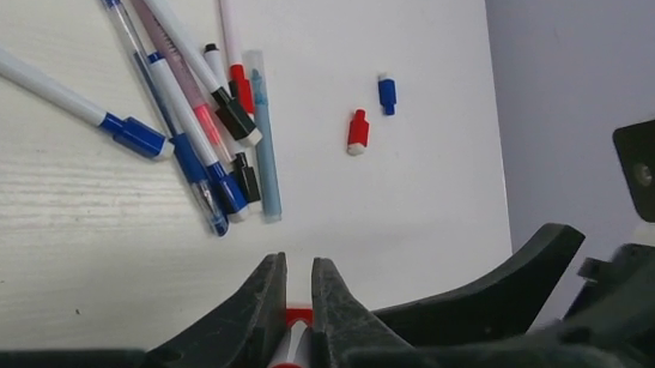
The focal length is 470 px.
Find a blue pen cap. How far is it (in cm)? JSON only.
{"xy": [129, 132], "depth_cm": 24.4}
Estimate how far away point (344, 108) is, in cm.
40.3
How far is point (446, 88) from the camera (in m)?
0.558
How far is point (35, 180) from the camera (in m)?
0.218
